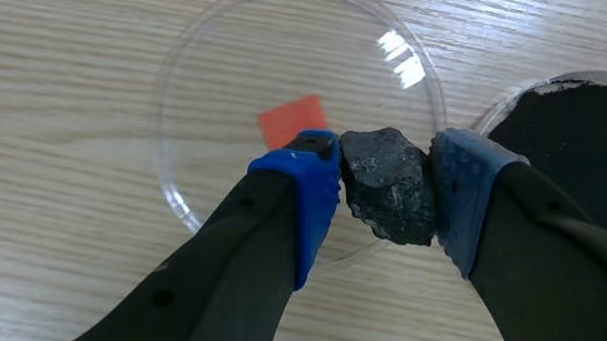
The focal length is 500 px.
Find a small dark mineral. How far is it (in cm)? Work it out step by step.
Position in the image: (384, 171)
Edge pixels: (382, 129), (393, 240)
Apparent size = √((393 - 382)² + (240 - 129)²) = 112 px
True size ≈ 3.4 cm
Depth = focal length · true size / apparent size = 500 · 3.4 / 112 = 15.2 cm
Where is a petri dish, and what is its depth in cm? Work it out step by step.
Position in the image: (279, 43)
Edge pixels: (157, 131), (416, 40)
Apparent size = √((416 - 157)² + (131 - 40)²) = 275 px
True size ≈ 9.3 cm
Depth = focal length · true size / apparent size = 500 · 9.3 / 275 = 16.9 cm
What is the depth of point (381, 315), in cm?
16.9
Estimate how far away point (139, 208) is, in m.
0.16
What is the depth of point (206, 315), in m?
0.07
